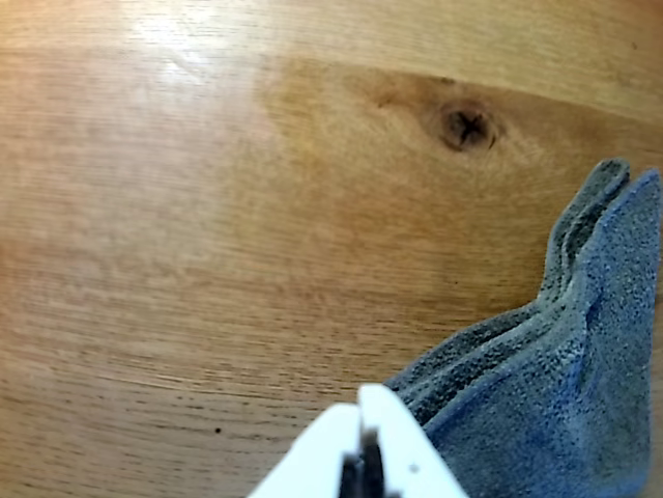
### Measure the point at (x=474, y=117) to the point at (x=333, y=255), straight line.
Options: 7.0 centimetres | 13.6 centimetres
7.0 centimetres

### How far does the camera sit from the point at (x=266, y=191)?
Options: 13.9 centimetres | 9.3 centimetres
13.9 centimetres

### Camera distance of the point at (x=333, y=255)?
Options: 7.2 centimetres | 13.6 centimetres
13.6 centimetres

### For the point at (x=226, y=202) and the point at (x=546, y=105), which is farther from the camera?
Options: the point at (x=546, y=105) | the point at (x=226, y=202)
the point at (x=546, y=105)

### Give me the depth of the point at (x=474, y=117).
Options: 15.3 centimetres | 26.6 centimetres
15.3 centimetres

### How far away from the viewer does the point at (x=481, y=125) sit?
Options: 15.3 centimetres | 23.2 centimetres
15.3 centimetres

